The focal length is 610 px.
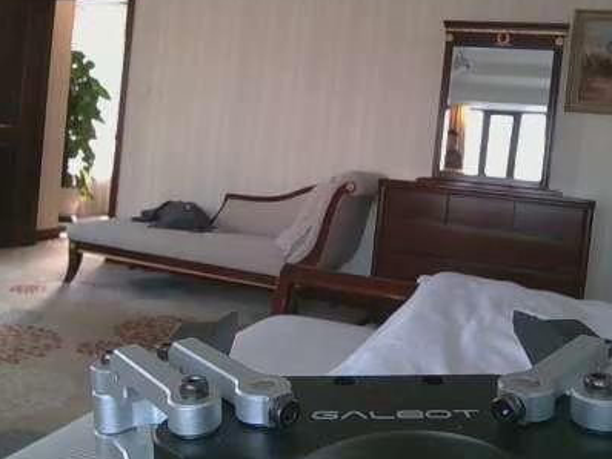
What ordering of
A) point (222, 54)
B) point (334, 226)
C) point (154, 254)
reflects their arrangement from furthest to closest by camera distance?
point (222, 54) > point (154, 254) > point (334, 226)

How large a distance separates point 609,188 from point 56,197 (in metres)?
4.22

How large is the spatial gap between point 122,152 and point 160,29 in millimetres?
940

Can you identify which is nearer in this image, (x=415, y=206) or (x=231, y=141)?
(x=415, y=206)

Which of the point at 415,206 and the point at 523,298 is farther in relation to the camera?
the point at 415,206

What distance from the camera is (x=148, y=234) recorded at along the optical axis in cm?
374.0

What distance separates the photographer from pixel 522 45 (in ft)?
11.37

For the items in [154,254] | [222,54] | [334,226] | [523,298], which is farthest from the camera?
[222,54]

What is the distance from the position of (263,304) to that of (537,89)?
2.09 metres

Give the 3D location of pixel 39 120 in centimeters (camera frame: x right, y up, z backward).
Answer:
(-207.6, 85.8, -480.0)

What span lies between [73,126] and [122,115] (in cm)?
118.2

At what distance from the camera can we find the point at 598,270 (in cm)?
345.4

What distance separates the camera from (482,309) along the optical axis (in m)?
1.46

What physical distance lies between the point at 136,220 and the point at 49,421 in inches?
85.23

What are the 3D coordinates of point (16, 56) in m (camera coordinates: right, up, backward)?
(-2.182, 1.315, -4.607)

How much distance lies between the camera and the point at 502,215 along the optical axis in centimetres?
318.6

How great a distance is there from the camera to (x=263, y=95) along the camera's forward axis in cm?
411.0

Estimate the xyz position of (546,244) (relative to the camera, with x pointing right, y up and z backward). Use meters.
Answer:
(1.263, -0.080, -3.118)

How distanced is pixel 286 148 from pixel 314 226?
36.92 inches

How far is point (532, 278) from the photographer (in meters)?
3.15

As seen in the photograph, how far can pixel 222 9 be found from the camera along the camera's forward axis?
4.17m

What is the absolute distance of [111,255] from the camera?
3816mm

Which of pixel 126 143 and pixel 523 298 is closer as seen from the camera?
pixel 523 298
